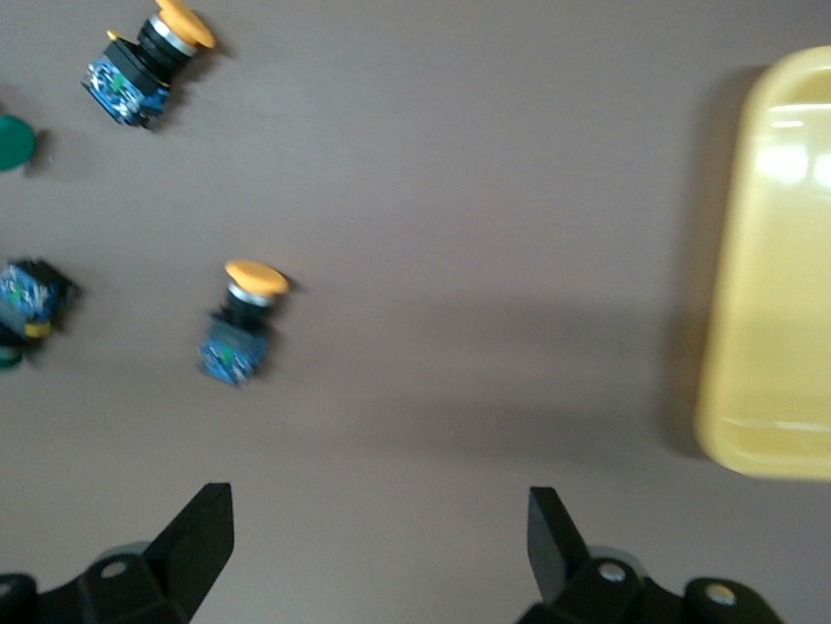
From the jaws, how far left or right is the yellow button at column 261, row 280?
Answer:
Should be 9.1 centimetres to the left.
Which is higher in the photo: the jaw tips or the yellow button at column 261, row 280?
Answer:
The yellow button at column 261, row 280 is higher in the photo.
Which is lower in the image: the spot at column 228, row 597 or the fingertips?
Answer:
The spot at column 228, row 597 is lower in the image.
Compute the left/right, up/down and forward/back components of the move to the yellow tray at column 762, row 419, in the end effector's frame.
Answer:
The gripper should go 25.6 centimetres to the right, 3.7 centimetres down and 18.3 centimetres forward.
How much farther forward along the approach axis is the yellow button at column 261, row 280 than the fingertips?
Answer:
About 17.5 centimetres, forward only.
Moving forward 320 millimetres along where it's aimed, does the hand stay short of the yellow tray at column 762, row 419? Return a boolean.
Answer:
false
